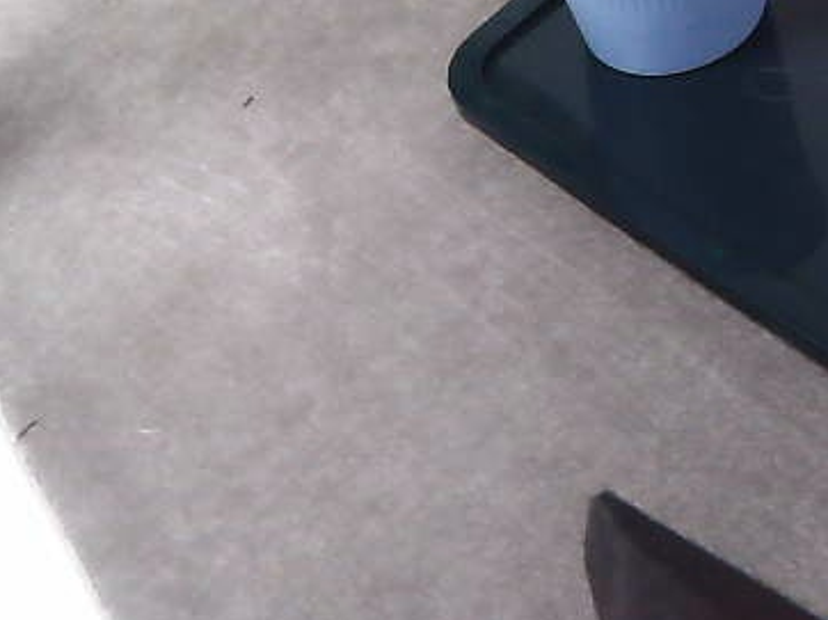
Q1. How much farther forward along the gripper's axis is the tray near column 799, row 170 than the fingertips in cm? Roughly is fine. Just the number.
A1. 18

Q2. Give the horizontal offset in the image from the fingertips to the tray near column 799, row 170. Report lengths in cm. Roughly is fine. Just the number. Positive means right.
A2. 15

